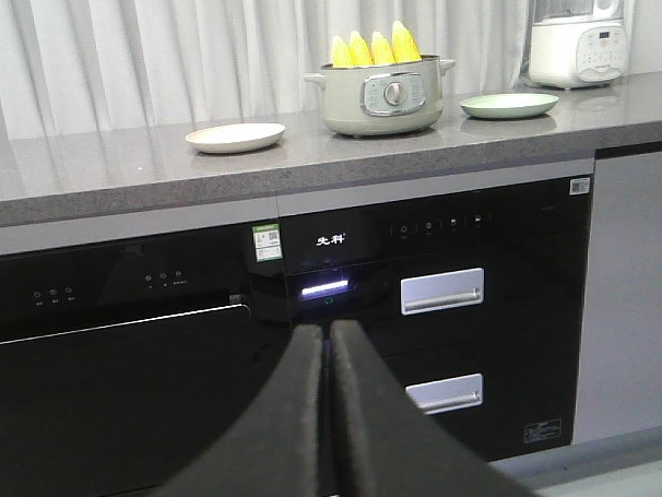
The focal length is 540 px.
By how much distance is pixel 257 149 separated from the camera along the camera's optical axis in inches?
40.05

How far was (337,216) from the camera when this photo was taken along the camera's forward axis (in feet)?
3.106

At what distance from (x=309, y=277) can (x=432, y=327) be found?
27.0cm

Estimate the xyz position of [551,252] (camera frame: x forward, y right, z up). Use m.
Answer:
(1.056, 0.422, -0.008)

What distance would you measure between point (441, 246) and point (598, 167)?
31.8 centimetres

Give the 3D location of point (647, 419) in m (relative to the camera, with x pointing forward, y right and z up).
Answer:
(1.275, 0.719, -0.389)

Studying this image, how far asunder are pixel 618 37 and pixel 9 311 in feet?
4.835

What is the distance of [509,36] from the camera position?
1520 millimetres

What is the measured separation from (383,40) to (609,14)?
26.01 inches

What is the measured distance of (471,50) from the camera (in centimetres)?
152.4

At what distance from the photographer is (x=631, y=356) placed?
3.907 ft

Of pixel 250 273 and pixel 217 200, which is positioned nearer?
pixel 217 200

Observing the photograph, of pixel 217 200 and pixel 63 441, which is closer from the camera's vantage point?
pixel 217 200

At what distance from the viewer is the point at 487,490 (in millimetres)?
63

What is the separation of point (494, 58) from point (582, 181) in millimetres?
661

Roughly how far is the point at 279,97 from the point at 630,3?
3.397ft

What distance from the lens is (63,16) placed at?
4.299ft

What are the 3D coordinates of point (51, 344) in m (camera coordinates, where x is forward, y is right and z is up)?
(0.927, -0.470, -0.162)

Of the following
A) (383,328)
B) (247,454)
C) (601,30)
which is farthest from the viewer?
(601,30)

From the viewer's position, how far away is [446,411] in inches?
45.40

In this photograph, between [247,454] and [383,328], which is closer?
[247,454]

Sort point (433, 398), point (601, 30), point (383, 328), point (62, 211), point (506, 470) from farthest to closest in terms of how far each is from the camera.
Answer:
point (601, 30) → point (506, 470) → point (433, 398) → point (383, 328) → point (62, 211)

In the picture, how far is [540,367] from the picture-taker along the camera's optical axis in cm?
115.7
